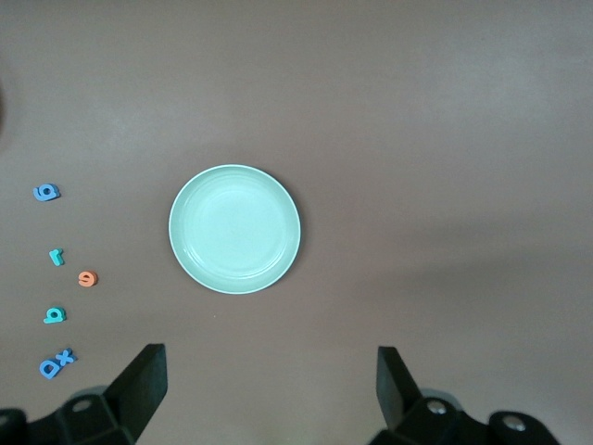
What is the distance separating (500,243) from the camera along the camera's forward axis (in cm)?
56.6

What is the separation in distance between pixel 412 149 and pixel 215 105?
0.304 meters

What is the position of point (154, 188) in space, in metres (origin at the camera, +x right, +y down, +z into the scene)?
(-0.224, -0.055, 0.555)

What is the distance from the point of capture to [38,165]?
1.803 feet

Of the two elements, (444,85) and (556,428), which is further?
(556,428)

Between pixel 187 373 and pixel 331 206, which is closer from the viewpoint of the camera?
pixel 331 206

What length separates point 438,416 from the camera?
0.326 feet

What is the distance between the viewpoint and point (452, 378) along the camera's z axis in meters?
0.606

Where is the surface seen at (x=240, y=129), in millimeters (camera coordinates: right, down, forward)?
(-88, -142, 538)

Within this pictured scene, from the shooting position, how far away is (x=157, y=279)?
58.1 centimetres

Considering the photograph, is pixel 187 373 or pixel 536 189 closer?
pixel 536 189

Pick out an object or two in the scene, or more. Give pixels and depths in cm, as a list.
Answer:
- green plate [233,229]: 56.1 cm

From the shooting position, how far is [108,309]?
0.590m

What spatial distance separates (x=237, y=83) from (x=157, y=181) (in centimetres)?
19.2

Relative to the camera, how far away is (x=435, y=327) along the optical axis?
23.25 inches

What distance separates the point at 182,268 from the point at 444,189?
1.417 ft

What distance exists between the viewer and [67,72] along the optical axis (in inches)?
20.70

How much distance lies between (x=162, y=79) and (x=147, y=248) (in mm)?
261
